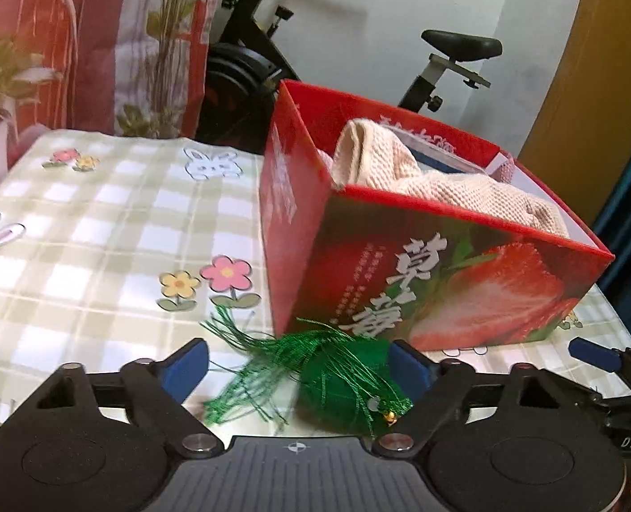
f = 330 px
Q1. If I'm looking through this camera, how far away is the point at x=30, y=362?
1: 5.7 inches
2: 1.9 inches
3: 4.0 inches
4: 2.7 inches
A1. 1: 5.7 inches

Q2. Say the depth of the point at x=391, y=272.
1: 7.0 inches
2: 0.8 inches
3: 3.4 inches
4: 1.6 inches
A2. 1: 7.0 inches

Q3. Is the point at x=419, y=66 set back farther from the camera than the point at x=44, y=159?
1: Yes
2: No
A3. 1: Yes

